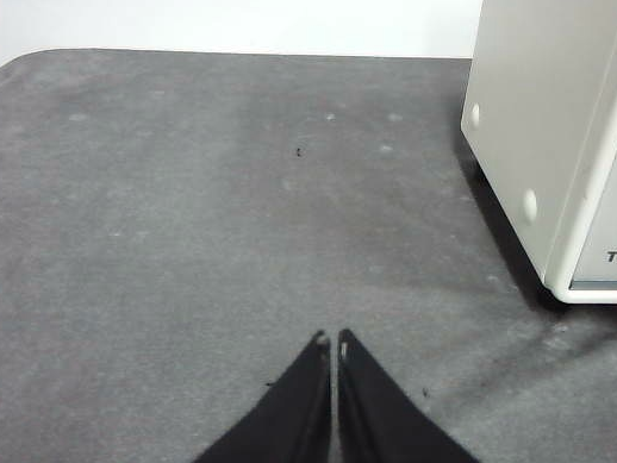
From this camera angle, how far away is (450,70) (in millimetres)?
647

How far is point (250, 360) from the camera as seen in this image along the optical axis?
0.886 feet

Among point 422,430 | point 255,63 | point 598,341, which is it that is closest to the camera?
point 422,430

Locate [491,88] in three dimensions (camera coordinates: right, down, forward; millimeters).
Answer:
(124, -97, 359)

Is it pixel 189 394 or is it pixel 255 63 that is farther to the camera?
pixel 255 63

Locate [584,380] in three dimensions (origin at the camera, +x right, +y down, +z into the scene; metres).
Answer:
(0.133, 0.072, 0.259)

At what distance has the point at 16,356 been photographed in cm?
27.3

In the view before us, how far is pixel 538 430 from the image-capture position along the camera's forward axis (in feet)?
0.78

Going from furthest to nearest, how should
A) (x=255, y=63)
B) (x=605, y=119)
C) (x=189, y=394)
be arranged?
(x=255, y=63) → (x=189, y=394) → (x=605, y=119)

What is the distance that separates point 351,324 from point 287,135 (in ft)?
0.81

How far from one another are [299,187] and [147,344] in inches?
6.95

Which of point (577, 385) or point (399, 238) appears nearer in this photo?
point (577, 385)

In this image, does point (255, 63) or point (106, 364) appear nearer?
point (106, 364)

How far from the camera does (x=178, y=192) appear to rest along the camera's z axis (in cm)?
40.5

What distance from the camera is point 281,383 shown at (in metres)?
0.10

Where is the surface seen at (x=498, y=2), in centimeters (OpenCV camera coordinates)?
(12.3, -14.9, 34.3)

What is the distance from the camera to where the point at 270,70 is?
2.085 ft

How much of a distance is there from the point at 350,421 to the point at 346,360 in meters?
0.01

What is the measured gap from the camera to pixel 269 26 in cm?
66.6

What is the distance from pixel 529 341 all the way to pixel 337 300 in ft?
0.34

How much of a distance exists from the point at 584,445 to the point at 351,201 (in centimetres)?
21.9

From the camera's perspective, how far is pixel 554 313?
297 mm

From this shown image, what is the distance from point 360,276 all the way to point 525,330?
0.10 m
